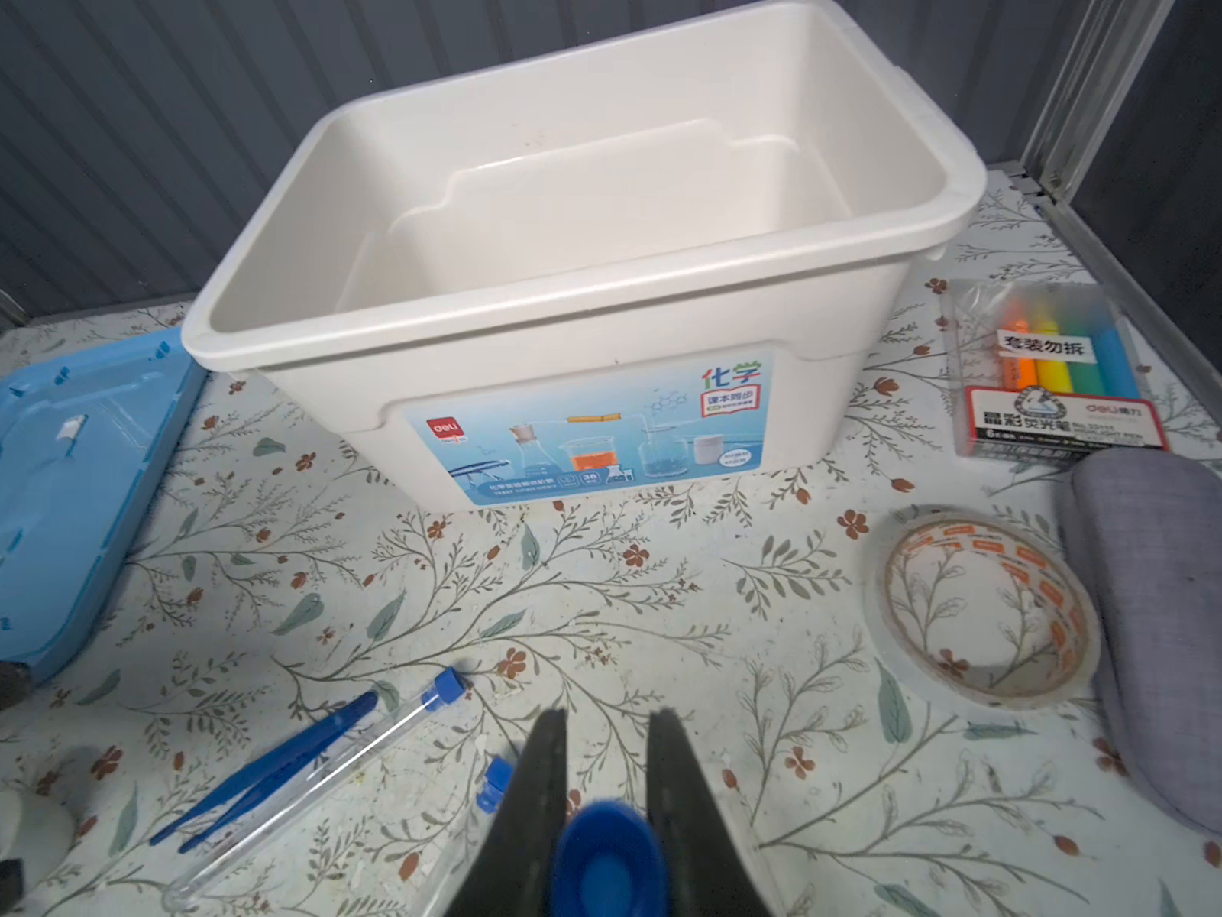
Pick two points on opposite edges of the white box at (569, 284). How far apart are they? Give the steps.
Real size: about 29.6 cm
Opposite edges: (212, 370), (985, 185)
Apparent size = sqrt((985 - 212)^2 + (370 - 185)^2) = 795 px
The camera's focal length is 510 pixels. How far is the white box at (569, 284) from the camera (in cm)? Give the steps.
Depth = focal length * real size / apparent size = 510 * 29.6 / 795 = 19.0 cm
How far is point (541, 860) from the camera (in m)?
0.060
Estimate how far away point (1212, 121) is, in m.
0.353
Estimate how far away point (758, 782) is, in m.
0.236
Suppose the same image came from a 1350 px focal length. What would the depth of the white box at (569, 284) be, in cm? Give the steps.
Depth = focal length * real size / apparent size = 1350 * 29.6 / 795 = 50.3 cm
